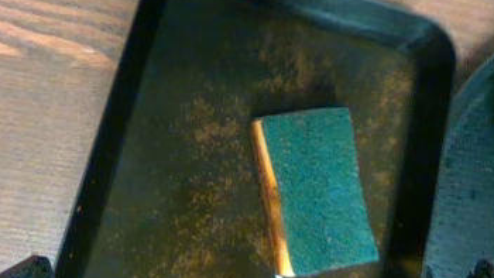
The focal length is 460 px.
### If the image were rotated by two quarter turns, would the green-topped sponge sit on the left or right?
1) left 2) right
1

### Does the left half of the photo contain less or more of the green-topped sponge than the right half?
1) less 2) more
1

